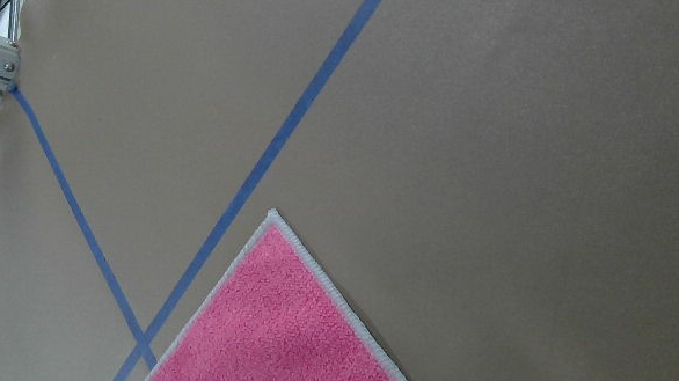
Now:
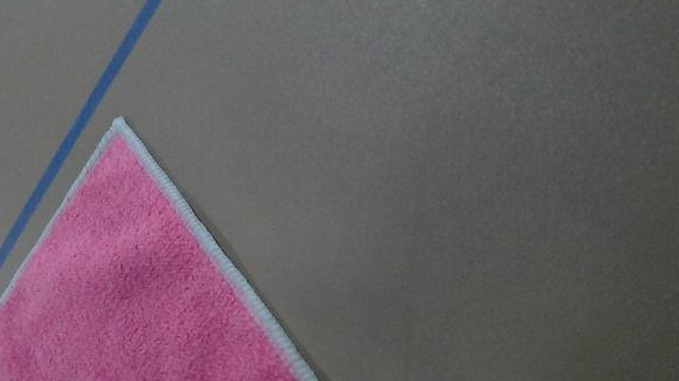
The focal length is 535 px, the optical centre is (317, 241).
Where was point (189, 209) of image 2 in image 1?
[343, 300]
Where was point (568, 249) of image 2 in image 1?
out of view
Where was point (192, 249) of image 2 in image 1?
[348, 336]
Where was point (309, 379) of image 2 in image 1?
out of view
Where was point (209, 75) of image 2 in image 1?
[357, 186]
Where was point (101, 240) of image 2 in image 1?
[262, 315]
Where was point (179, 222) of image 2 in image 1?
[335, 311]
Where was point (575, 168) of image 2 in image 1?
out of view
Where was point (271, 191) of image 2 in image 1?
[419, 296]
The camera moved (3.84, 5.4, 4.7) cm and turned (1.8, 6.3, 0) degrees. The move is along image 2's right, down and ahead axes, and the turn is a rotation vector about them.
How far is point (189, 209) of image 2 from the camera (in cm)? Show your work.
Same point in image 1: (343, 300)
Lens distortion: small
With the camera's turn undone = (343, 300) rotated by (-1.8, -6.3, 0) degrees = (284, 317)
Disparity in y = 317 - 209 = 108 px
Pixels from centre = 317 - 241 = 76 px
Depth = (focal length × move down - pixels from centre × move ahead) / disparity = (535 × 5.4 - 76 × 4.7) / 108 = (2889 - 357.2) / 108 = 2531.8 / 108 = 23.4 cm
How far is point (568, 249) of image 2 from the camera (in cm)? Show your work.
Same point in image 1: out of view, so can't triangulate
Depth ≈ 15.0 cm
